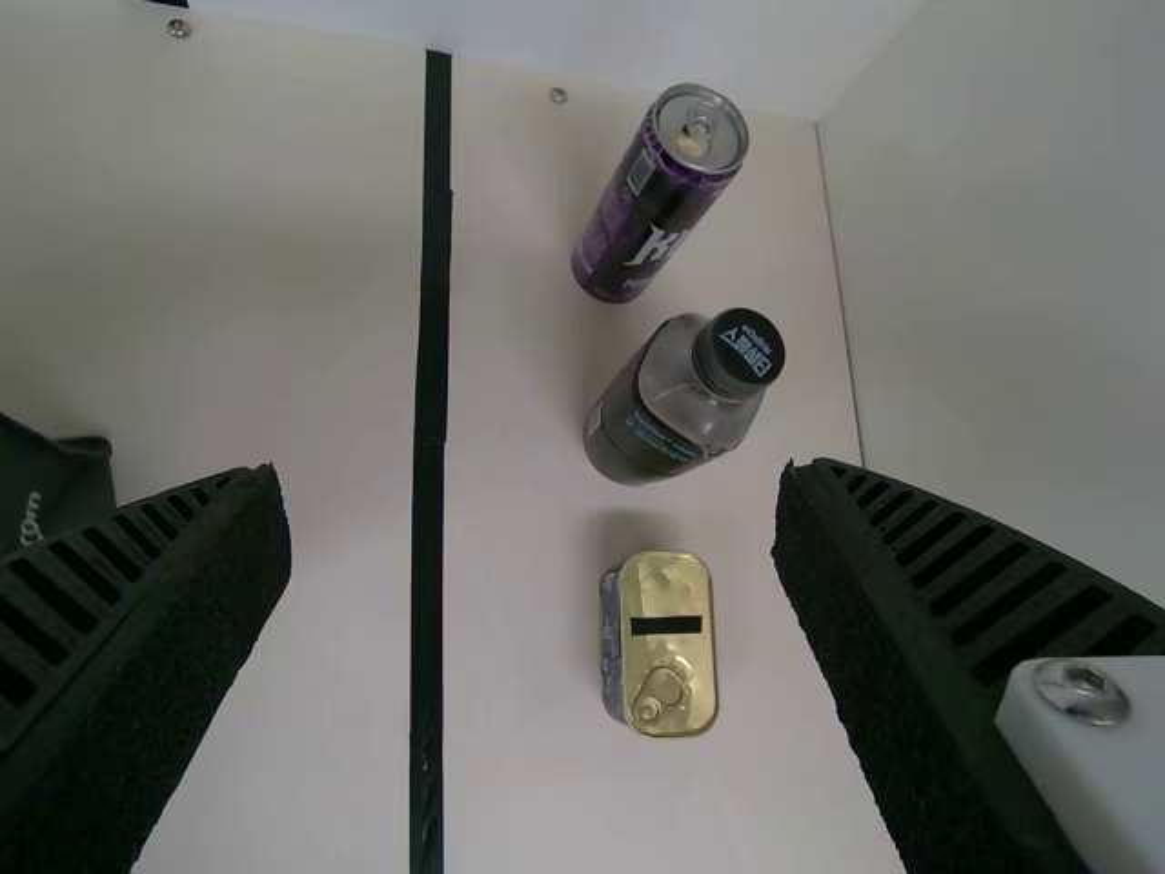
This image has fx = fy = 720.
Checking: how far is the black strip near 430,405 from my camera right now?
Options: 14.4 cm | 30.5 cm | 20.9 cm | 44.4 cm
44.4 cm
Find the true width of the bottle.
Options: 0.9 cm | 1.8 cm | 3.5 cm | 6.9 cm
6.9 cm
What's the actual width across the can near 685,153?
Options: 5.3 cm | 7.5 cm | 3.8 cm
5.3 cm
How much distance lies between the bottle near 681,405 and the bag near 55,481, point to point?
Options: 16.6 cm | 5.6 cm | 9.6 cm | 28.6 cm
28.6 cm
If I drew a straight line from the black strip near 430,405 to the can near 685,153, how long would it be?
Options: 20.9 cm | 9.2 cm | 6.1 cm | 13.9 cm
20.9 cm
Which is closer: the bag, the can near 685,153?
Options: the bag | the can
the bag
